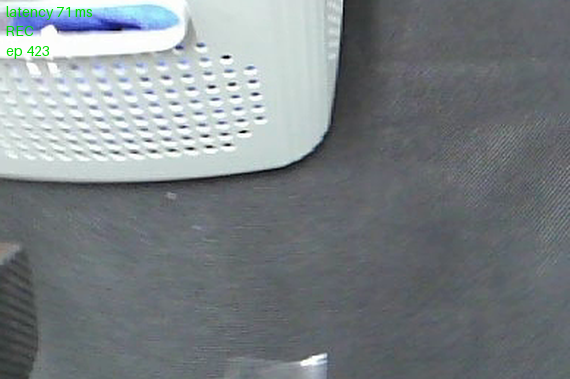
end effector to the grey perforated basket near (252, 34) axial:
8.6 inches.
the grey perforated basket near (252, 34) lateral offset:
Left: 1.1 inches.
